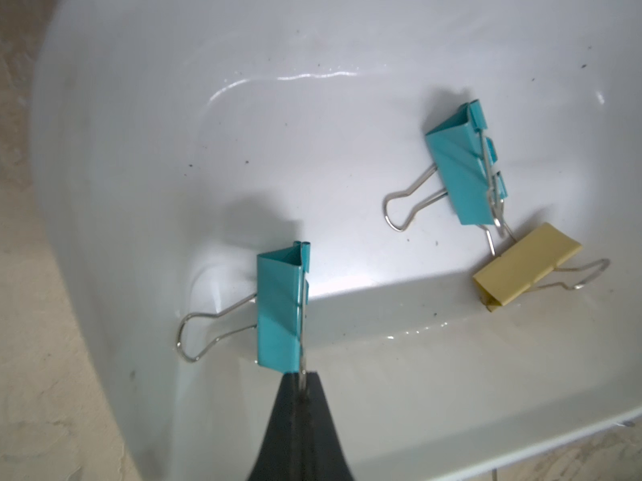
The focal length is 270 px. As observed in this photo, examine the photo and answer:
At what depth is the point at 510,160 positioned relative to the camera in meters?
0.142

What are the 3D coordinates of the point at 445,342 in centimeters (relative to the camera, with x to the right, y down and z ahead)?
(7.2, 5.6, 16.6)

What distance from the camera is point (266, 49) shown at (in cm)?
9.6

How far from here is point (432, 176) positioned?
133 mm

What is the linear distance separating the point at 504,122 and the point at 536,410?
127 millimetres

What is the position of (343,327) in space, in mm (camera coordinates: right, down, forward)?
(11, 43, 147)

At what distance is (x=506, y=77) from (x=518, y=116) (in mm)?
19

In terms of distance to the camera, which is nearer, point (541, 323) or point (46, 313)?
point (46, 313)

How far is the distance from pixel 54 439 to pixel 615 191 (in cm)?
32.2

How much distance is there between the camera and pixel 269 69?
3.93 inches

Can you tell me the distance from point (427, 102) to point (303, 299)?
0.316 ft

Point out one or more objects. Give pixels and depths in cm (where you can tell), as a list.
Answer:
- white box (139, 124)
- teal clip (278, 308): 12.0 cm
- yellow clip (526, 267): 15.7 cm

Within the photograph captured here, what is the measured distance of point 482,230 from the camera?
0.153 metres

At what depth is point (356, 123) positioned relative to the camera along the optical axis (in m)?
0.113

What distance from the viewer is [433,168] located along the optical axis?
0.432 feet

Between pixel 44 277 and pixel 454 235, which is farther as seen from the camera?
pixel 454 235

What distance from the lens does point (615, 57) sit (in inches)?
5.43

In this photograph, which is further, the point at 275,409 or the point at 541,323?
the point at 541,323
